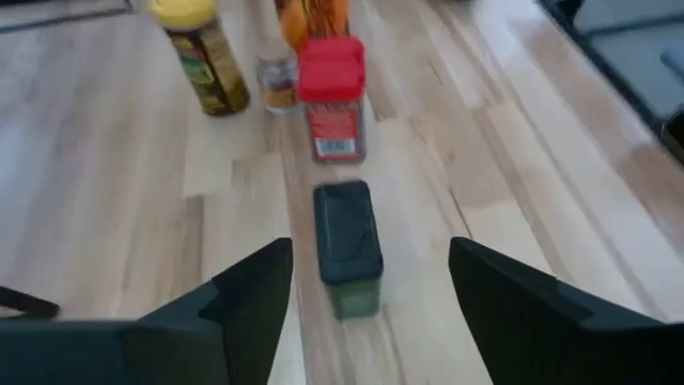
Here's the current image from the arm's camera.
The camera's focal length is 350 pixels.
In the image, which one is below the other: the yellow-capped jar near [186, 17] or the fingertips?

The fingertips appear below the yellow-capped jar near [186, 17] in the image.

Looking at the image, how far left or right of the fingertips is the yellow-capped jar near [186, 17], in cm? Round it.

Roughly 13 cm left for the yellow-capped jar near [186, 17].

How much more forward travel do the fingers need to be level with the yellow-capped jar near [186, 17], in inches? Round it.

7 in more.

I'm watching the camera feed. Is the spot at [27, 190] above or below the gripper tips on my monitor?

In the image, the spot at [27, 190] is above the gripper tips.

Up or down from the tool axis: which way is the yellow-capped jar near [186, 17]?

In the gripper's own frame, pointing straight at the yellow-capped jar near [186, 17] requires the gripper to move up.

